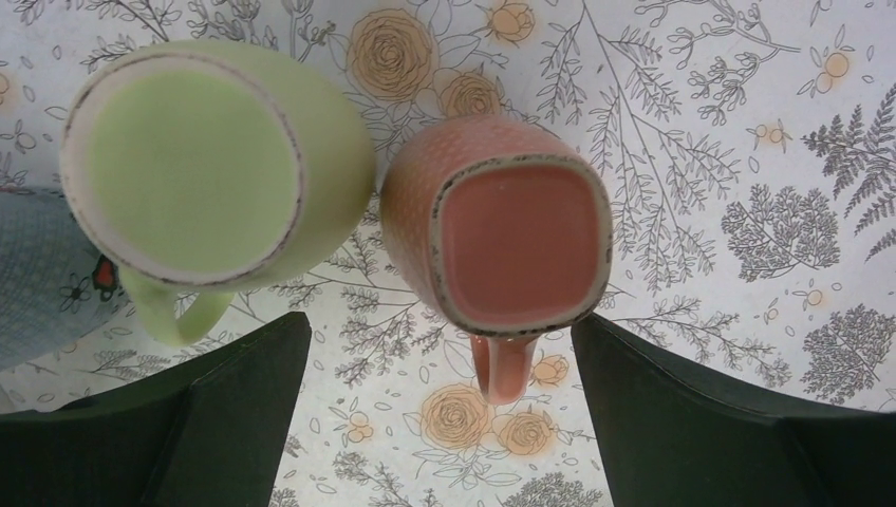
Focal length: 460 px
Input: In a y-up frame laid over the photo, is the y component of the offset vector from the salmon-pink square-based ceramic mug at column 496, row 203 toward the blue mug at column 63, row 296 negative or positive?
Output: negative
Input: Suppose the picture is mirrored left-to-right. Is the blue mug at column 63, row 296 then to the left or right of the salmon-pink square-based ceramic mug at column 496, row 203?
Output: right
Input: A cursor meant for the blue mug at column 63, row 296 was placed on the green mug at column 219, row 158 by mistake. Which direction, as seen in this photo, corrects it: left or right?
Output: left
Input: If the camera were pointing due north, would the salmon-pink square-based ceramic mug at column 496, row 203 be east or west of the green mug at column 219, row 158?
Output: east
